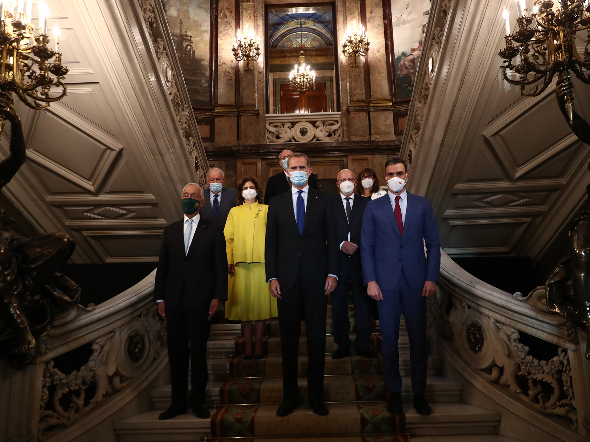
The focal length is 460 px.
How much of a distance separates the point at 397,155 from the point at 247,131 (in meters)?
3.25

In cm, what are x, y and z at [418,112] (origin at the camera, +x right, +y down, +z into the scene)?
(151, -132, 557)

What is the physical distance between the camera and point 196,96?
10.2 meters

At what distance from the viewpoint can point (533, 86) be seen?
4.78m

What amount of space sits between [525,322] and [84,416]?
2750mm

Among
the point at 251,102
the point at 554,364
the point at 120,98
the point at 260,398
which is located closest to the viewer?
the point at 554,364

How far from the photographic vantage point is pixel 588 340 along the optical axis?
2318 mm

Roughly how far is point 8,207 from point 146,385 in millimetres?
3625

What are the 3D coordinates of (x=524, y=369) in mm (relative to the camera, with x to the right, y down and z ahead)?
(1426, 926, 2842)

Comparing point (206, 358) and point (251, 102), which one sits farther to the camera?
point (251, 102)

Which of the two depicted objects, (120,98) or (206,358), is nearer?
(206,358)

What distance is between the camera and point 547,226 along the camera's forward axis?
232 inches

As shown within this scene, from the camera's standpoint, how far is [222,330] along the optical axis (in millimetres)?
4182

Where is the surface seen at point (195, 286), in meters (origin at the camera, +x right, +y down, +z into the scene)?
(-0.67, 0.44, 3.08)

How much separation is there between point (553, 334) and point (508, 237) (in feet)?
13.1

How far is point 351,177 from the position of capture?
12.9 feet

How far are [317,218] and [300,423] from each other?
1304 millimetres

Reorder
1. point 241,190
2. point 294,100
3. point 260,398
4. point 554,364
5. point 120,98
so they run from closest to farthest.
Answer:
point 554,364 → point 260,398 → point 241,190 → point 120,98 → point 294,100

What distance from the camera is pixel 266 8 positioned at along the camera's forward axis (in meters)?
11.0

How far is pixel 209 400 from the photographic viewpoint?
10.6ft

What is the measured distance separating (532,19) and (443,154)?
7.15ft

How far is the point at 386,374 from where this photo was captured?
2.94m

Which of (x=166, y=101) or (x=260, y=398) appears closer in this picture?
(x=260, y=398)
